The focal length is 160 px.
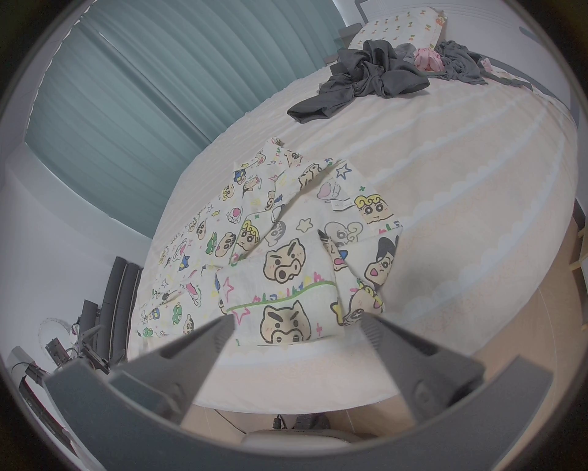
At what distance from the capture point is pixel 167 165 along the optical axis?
1260 mm

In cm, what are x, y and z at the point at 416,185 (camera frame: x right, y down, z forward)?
(14.2, -5.8, 15.1)

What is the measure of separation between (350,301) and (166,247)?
594 millimetres

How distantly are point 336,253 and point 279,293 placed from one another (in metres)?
0.062

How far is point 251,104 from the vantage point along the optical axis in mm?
1102

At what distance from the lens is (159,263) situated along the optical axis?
44.2 centimetres

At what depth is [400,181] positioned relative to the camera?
0.164m

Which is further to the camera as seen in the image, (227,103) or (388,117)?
(227,103)

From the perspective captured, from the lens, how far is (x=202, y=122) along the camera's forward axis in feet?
3.585

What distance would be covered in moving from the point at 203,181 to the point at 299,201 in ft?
1.816

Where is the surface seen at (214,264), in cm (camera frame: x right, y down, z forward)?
(-13.3, 4.9, 24.8)

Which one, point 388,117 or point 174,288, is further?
point 174,288

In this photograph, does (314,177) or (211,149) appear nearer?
(314,177)

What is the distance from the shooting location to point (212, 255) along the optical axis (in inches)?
10.34

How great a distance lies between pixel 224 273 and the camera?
181 mm

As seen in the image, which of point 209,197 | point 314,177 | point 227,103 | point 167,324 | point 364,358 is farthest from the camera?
point 227,103

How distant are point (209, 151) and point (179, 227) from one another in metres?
0.687

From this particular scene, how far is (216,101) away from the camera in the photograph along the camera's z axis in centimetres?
100.2

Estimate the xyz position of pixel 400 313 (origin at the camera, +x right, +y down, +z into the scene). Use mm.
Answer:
(90, 65, 109)

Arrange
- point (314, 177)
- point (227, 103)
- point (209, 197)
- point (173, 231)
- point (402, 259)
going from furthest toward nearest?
1. point (227, 103)
2. point (173, 231)
3. point (209, 197)
4. point (314, 177)
5. point (402, 259)

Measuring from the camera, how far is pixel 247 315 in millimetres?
144

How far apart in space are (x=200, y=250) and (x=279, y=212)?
0.224 meters

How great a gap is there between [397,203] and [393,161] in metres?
0.074
